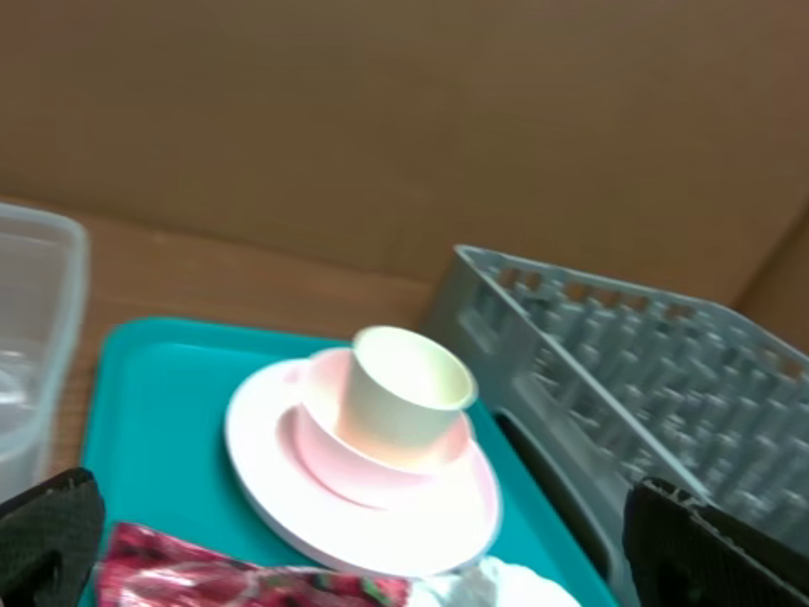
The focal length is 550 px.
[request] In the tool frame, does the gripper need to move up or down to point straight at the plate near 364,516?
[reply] down
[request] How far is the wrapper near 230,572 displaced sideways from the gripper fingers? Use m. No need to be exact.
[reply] left 0.06 meters
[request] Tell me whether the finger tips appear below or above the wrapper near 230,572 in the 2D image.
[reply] above
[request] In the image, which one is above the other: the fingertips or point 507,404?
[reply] point 507,404
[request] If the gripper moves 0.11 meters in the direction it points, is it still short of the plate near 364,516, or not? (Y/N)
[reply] Y
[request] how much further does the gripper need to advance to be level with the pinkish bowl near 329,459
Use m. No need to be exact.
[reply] 0.18 meters
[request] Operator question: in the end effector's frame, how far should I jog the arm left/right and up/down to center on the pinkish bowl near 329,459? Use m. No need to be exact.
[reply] left 0.02 meters, down 0.15 meters
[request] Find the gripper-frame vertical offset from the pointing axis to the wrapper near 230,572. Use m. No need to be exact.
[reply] down 0.14 meters
